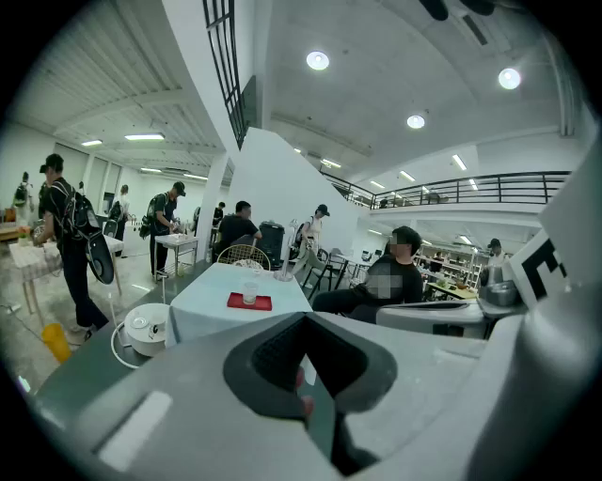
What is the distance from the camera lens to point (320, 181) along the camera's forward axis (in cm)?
384.8

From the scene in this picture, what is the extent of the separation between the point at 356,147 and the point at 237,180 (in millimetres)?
4842

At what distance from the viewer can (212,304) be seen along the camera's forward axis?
498 mm

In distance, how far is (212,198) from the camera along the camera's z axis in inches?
100.00

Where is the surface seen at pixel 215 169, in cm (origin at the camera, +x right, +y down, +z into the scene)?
(-180.7, -150.9, 249.7)

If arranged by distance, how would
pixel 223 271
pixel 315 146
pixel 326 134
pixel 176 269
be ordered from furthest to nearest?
1. pixel 315 146
2. pixel 326 134
3. pixel 176 269
4. pixel 223 271

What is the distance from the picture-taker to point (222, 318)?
44.6cm

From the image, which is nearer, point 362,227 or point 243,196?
point 243,196

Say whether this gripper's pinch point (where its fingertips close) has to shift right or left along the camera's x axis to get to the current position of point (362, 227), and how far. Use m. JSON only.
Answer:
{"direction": "right", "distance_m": 2.319}

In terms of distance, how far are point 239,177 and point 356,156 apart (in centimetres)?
474.5

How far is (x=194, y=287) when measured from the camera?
1.886ft

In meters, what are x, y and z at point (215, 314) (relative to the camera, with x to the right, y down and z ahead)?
(-0.328, 0.273, 0.453)

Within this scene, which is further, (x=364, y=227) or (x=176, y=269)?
(x=364, y=227)

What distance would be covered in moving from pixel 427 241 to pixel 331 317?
591.5cm

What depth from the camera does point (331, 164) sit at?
587.4 centimetres

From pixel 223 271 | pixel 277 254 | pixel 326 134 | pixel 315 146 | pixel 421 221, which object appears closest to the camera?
pixel 223 271

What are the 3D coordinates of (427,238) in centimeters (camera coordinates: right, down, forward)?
(435.2, -13.4, 403.5)

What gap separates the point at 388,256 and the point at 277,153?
146.55 inches

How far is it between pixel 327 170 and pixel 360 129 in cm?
226.1

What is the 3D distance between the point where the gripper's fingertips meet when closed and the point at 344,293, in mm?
1197

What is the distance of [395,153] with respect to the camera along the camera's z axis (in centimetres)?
424.2

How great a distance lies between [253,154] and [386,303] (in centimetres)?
416.3

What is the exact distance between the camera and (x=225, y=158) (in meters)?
2.544

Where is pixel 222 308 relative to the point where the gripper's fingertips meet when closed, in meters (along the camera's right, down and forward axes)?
(-0.333, 0.217, 0.389)

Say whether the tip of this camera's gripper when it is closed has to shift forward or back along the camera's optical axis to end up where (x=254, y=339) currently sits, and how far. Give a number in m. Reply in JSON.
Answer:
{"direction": "back", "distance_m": 0.049}

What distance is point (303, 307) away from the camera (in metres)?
0.675

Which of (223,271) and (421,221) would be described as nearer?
(223,271)
